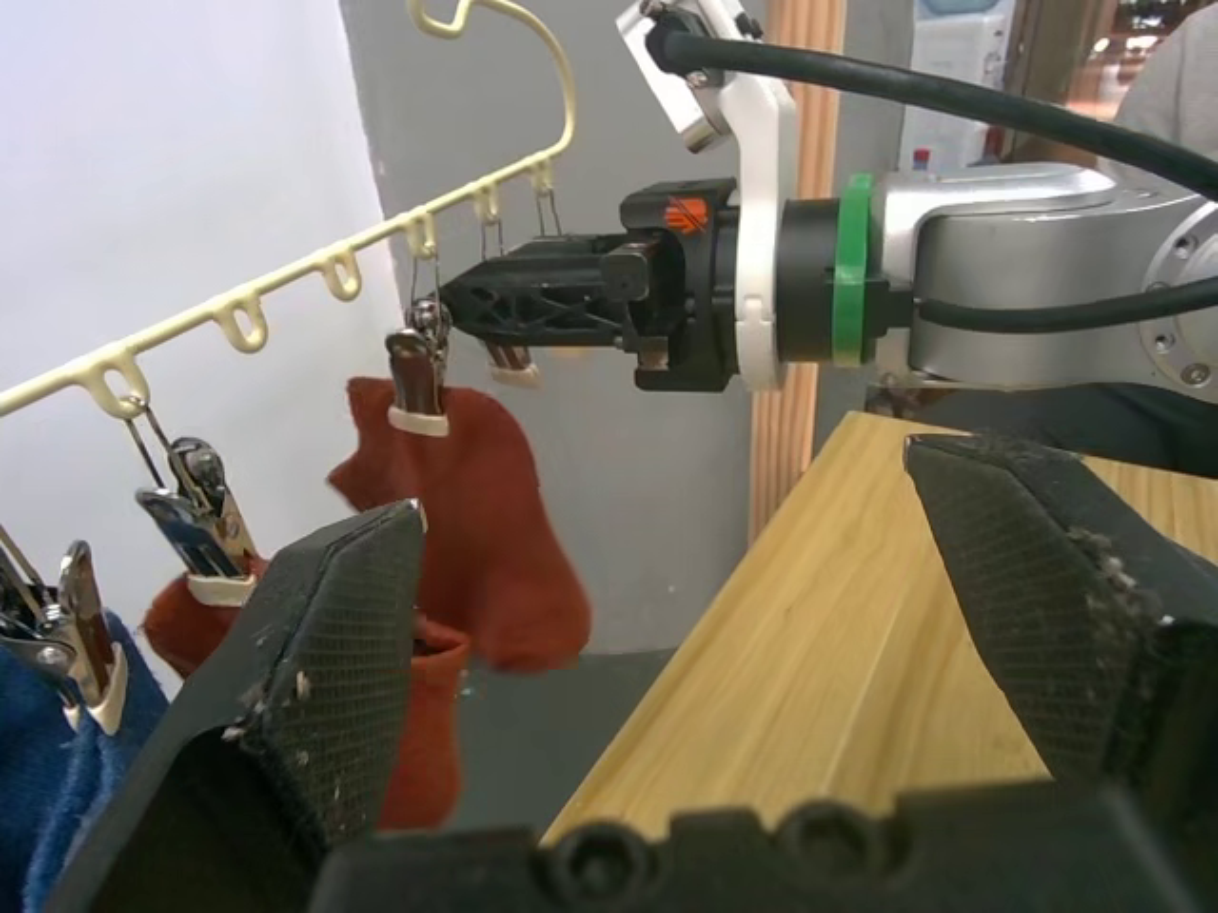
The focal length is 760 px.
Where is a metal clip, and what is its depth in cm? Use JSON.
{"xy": [415, 347], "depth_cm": 23.4}
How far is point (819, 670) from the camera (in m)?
0.41
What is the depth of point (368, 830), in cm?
7.8
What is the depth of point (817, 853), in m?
0.05
